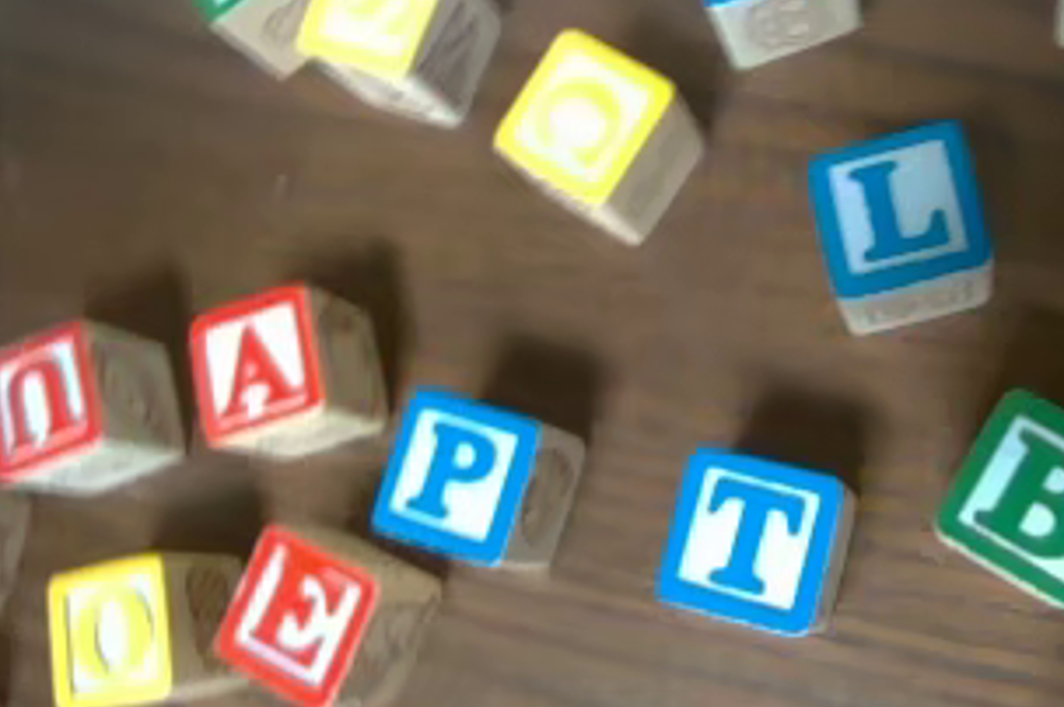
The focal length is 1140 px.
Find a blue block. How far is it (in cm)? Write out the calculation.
Position in the image: (761, 512)
Endpoints: (672, 522), (831, 562)
Size in the image = sqrt((831 - 672)^2 + (562 - 522)^2) = 164 px
Real size: about 3.1 cm
Distance = focal length * real size / size in the image = 1140 * 3.1 / 164 = 21.5 cm
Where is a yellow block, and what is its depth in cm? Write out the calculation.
Position in the image: (593, 103)
Endpoints: (543, 179), (622, 55)
Size in the image = sqrt((622 - 543)^2 + (179 - 55)^2) = 147 px
Real size: about 3.1 cm
Distance = focal length * real size / size in the image = 1140 * 3.1 / 147 = 24.0 cm
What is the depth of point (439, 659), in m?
0.256
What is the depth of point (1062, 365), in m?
0.234
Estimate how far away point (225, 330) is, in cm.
24.8
